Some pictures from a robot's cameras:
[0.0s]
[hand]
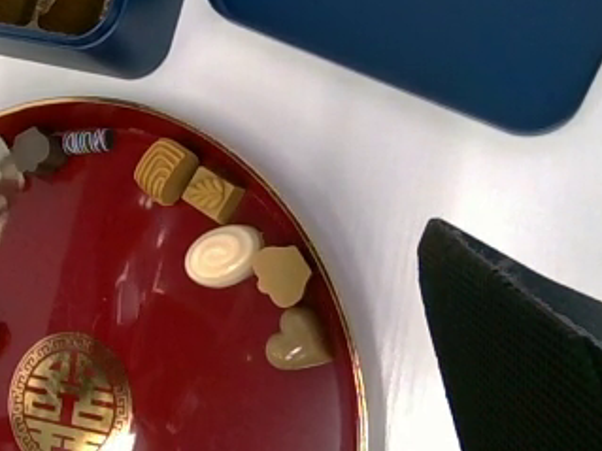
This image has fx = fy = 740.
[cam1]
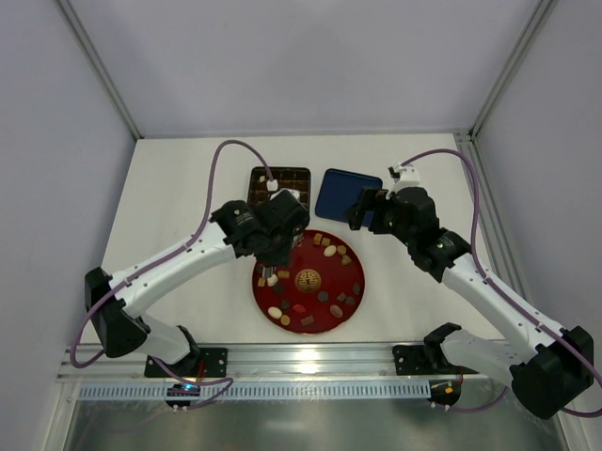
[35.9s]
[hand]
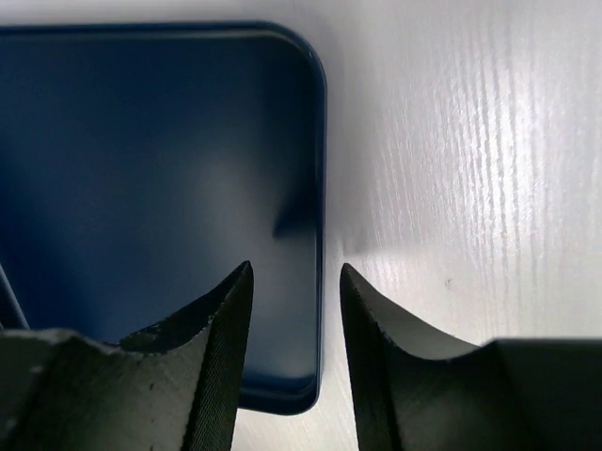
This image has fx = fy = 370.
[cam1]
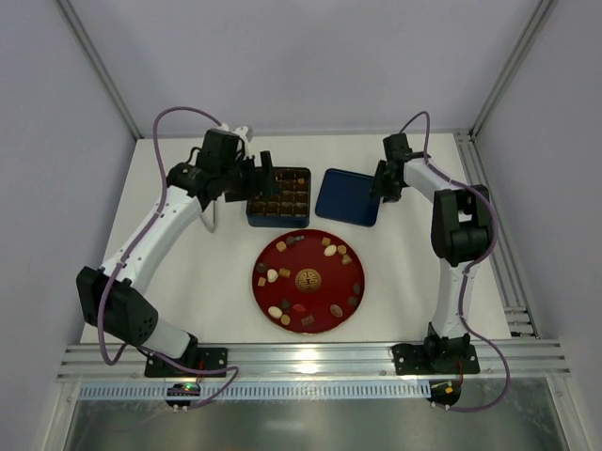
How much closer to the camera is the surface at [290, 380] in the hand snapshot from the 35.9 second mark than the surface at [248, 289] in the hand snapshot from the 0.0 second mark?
14.0 centimetres

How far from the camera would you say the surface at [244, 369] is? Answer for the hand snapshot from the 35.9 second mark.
20.8 centimetres

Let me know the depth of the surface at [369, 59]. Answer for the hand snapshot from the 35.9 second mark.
12.7 centimetres

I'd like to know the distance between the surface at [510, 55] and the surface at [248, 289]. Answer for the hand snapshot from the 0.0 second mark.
15.6 centimetres

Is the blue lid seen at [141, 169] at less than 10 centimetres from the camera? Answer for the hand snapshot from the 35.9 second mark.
No

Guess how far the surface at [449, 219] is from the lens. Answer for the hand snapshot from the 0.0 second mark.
33.1 centimetres

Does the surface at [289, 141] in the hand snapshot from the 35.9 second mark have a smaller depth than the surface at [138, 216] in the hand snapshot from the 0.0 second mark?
Yes

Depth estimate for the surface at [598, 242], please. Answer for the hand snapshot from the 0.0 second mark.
31.5 centimetres

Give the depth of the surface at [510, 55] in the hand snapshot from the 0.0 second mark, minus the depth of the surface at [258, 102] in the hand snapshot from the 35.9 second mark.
18.9 centimetres

